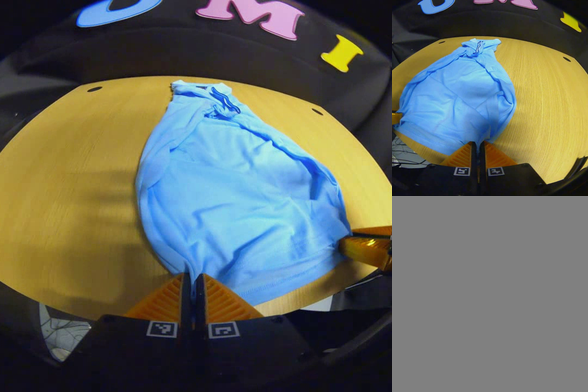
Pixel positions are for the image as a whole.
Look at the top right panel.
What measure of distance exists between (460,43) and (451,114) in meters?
0.52

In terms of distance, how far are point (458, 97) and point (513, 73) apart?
16.9cm

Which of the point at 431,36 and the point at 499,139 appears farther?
the point at 431,36

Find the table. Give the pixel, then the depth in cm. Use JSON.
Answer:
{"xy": [553, 104], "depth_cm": 19.0}

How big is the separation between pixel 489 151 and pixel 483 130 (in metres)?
0.05

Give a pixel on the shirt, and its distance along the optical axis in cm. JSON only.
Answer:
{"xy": [456, 98], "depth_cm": 18.2}

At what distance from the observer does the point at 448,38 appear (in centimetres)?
59.3

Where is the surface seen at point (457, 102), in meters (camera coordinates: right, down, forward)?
(-0.061, 0.011, 0.174)

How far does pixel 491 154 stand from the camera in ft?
0.31

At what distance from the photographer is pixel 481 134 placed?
0.457 feet

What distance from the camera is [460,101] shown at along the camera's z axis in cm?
17.8

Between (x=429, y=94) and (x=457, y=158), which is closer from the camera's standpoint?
(x=457, y=158)

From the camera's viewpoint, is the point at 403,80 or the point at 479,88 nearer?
the point at 479,88

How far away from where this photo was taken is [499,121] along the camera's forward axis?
157mm

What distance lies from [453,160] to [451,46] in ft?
1.89

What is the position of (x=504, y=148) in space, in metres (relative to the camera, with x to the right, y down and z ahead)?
(0.025, 0.090, 0.130)

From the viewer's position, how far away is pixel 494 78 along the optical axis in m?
0.23

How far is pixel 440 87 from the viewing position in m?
0.20

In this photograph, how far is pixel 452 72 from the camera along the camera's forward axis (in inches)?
9.66
